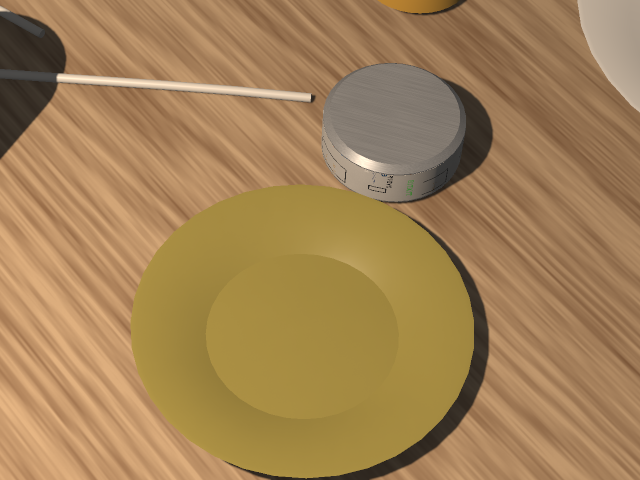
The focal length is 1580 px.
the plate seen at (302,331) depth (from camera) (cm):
87.8
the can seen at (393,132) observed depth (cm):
92.2
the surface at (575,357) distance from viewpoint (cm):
88.0
